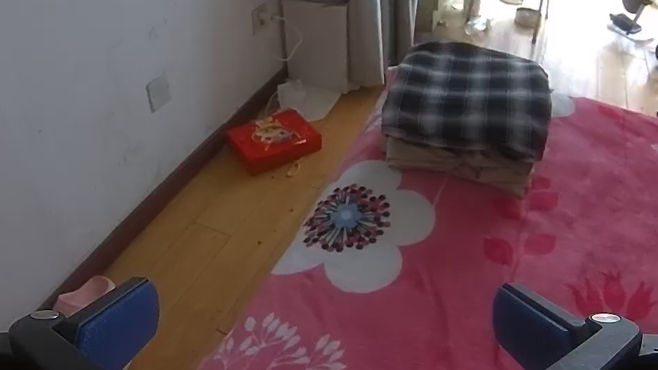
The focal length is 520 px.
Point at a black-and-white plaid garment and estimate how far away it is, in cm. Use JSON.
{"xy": [453, 95], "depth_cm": 75.3}
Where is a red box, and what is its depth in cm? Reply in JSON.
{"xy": [279, 139], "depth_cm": 155.1}
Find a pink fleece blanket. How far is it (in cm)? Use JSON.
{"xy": [643, 218], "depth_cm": 68.0}
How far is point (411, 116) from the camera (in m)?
0.75
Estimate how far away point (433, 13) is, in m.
2.16
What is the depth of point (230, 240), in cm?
132.4
